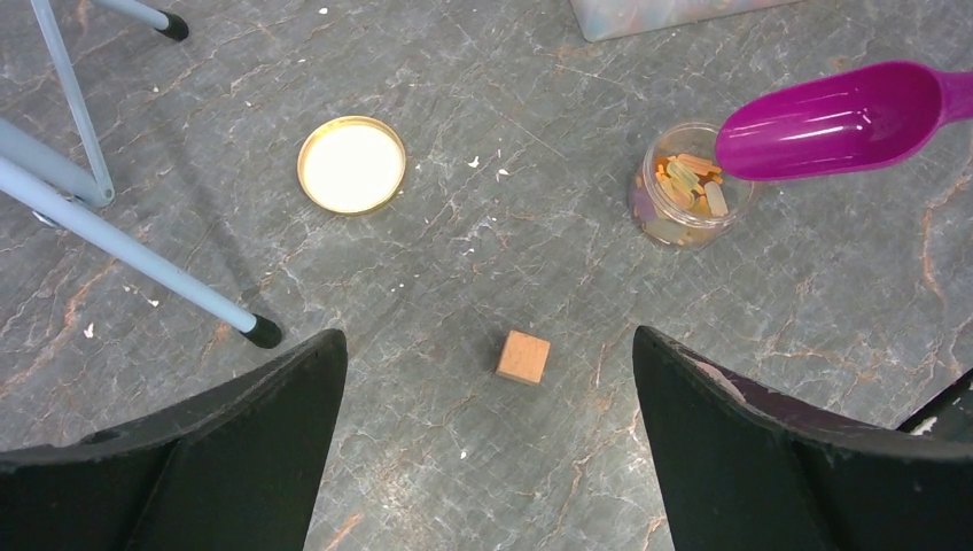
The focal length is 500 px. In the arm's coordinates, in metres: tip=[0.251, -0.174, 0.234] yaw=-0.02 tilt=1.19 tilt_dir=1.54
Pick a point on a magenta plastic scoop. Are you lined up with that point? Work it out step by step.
Magenta plastic scoop: at (846, 123)
Going straight down, the gripper lands at: (484, 395)
Gap right in the picture ≈ 0.210 m
Gap up in the picture ≈ 0.144 m
Picture right, in the arm's axes = (cos(yaw), sin(yaw)) = (cos(-0.02), sin(-0.02)) = (1.000, -0.020)
Picture up, in the arm's axes = (-sin(yaw), cos(yaw)) = (0.020, 1.000)
Move = gap right · picture right + gap up · picture up = 0.210 · (1.000, -0.020) + 0.144 · (0.020, 1.000) = (0.213, 0.140) m
Target = tip + move = (0.251, -0.174) + (0.213, 0.140) = (0.464, -0.034) m
Distance to move = √(0.213² + 0.140²) = 0.255 m
Lined up (within 0.02 m)? 0.255 ≥ 0.02, so no
